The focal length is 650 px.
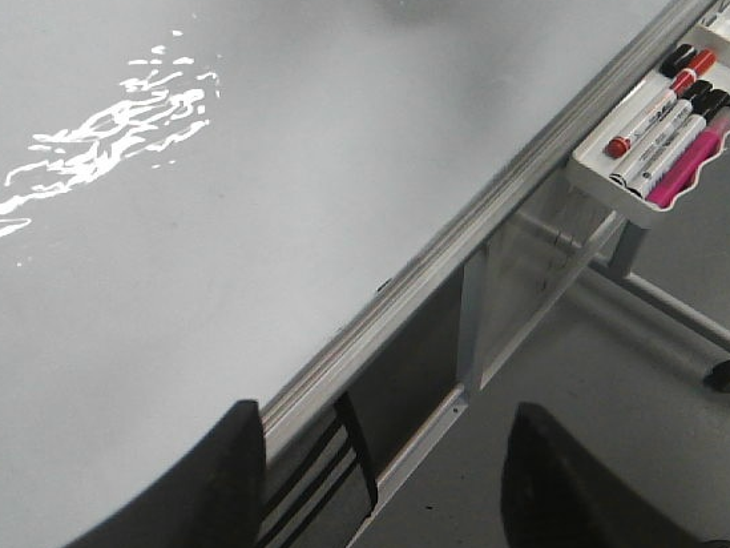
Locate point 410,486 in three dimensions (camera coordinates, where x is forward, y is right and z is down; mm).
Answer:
(1078, 74, 346)

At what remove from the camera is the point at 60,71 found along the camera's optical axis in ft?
0.683

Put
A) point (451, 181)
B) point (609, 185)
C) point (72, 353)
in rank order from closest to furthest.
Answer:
point (72, 353) → point (451, 181) → point (609, 185)

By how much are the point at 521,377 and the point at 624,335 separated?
20.8 cm

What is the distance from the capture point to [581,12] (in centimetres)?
33.2

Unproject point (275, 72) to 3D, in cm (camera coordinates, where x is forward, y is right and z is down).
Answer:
(24.6, -3.3, -7.6)

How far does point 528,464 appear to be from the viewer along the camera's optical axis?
0.100m

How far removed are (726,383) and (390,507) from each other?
0.605 meters

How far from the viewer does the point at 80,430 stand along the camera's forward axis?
22.4 centimetres

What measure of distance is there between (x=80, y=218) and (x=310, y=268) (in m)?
0.087

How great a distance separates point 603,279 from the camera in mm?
1256

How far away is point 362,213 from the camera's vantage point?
0.903 feet

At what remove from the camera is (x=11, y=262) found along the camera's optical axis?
0.207 metres

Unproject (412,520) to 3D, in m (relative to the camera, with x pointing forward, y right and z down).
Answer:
(1.049, 0.076, 0.391)

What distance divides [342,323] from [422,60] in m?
0.118

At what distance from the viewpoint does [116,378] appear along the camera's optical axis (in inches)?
8.99

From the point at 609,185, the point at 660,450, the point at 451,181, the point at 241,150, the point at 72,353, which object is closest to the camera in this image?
the point at 72,353

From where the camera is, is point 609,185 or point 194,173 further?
point 609,185

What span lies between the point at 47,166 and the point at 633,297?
119.3 centimetres

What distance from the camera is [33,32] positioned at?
203mm

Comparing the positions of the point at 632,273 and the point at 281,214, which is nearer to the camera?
the point at 281,214

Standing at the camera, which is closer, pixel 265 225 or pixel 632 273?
pixel 265 225

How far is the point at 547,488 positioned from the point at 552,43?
11.10 inches
